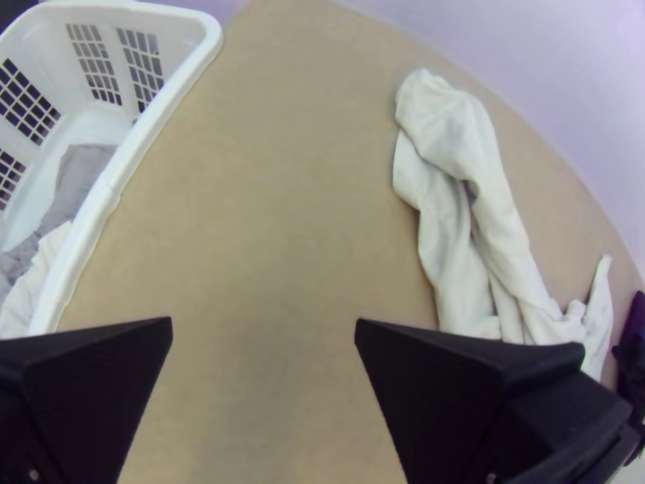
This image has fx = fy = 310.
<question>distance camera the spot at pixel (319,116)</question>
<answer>10.8 inches, roughly.</answer>
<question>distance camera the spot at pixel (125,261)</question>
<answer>8.1 inches, roughly.</answer>
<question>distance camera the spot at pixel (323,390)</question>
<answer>8.8 inches, roughly.</answer>
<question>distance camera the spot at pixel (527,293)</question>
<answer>9.8 inches, roughly.</answer>
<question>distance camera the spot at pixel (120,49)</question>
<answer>12.3 inches, roughly.</answer>
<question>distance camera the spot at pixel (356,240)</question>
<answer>10.1 inches, roughly.</answer>
